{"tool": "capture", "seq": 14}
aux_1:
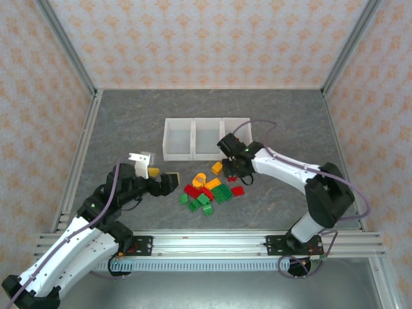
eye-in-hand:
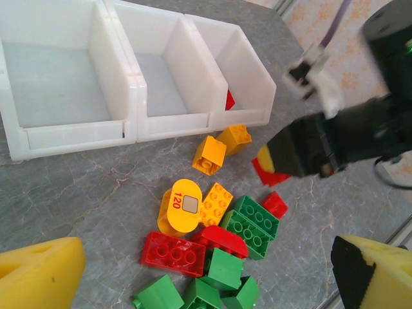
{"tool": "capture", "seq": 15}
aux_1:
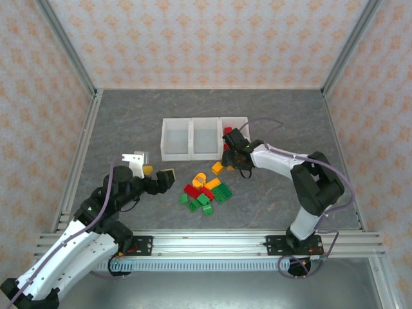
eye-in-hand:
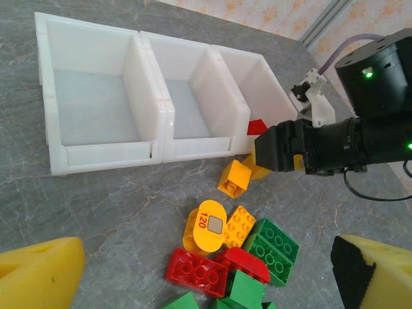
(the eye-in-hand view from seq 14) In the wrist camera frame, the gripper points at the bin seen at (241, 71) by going up.
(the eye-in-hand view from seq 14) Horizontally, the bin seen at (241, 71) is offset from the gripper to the right.
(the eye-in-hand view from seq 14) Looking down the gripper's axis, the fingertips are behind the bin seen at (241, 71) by 15.5 in.
